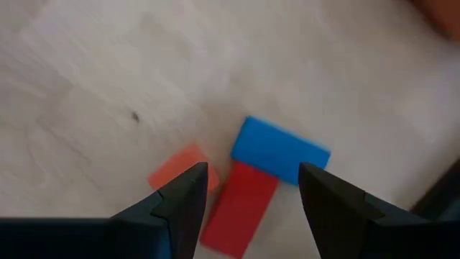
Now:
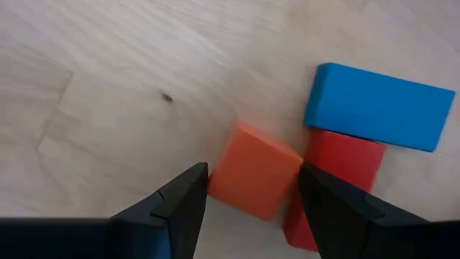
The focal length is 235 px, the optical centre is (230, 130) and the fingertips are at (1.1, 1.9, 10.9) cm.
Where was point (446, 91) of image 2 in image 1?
[323, 151]
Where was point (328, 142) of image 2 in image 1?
[240, 170]
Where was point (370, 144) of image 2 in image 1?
[268, 178]
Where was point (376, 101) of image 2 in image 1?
[277, 148]
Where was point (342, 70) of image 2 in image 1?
[257, 123]
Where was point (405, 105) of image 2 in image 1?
[294, 154]
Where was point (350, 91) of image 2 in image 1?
[260, 138]
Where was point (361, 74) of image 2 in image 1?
[270, 129]
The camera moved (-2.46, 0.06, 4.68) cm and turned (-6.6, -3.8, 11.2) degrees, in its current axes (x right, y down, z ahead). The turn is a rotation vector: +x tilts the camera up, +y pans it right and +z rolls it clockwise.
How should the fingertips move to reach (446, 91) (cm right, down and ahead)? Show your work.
Same point in image 1: (323, 151)
Lens distortion: small
Corrected for the turn = (323, 151) rotated by (6.6, 3.8, -11.2) degrees = (341, 104)
Shift in x = 341 - 446 = -105 px
Pixels from centre = 341 - 230 = 111 px
Depth = (focal length × move right - pixels from centre × move ahead) / shift = (235 × (-2.46) - 111 × 4.68) / (-105) = (-578.1 - 519.48) / (-105) = -1097.58 / (-105) = 10.5 cm
Right of the camera ≈ 9.8 cm
Down from the camera ≈ -1.8 cm
Offset = (right, down, depth) - fingertips = (9.8, -1.8, 10.5) - (1.1, 1.9, 10.9) = (8.7, -3.7, -0.4) cm
Between the fingers? no
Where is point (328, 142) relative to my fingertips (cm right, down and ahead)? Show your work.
Same point in image 1: (240, 170)
Lens distortion: small
Corrected for the turn = (240, 170) rotated by (6.6, 3.8, -11.2) degrees = (260, 139)
Shift in x = 260 - 328 = -68 px
Pixels from centre = 260 - 230 = 30 px
Depth = (focal length × move right - pixels from centre × move ahead) / shift = (235 × (-2.46) - 30 × 4.68) / (-68) = (-578.1 - 140.4) / (-68) = -718.5 / (-68) = 10.6 cm
Right of the camera = (x - centre x) × depth / focal length = (328 - 230) × 10.6 / 235 = 4.4 cm
Down from the camera = (y - centre y) × depth / focal length = (142 - 130) × 10.6 / 235 = 0.5 cm
Offset = (right, down, depth) - fingertips = (4.4, 0.5, 10.6) - (1.1, 1.9, 10.9) = (3.3, -1.4, -0.3) cm
Between the fingers? maybe
